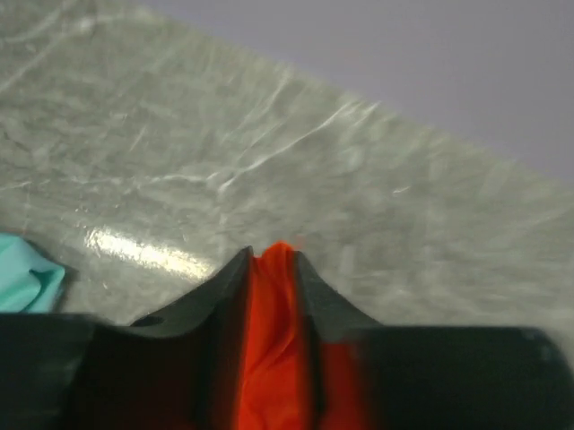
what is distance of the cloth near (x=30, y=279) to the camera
approximately 26.2cm
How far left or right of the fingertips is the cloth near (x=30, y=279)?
left 18.7cm
